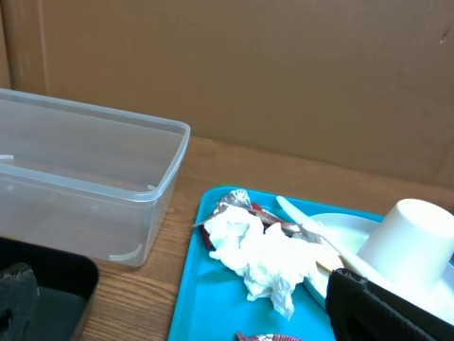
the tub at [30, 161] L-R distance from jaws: 23.4 centimeters left
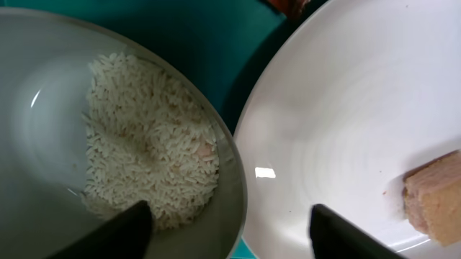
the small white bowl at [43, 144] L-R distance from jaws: 9.2 centimeters left
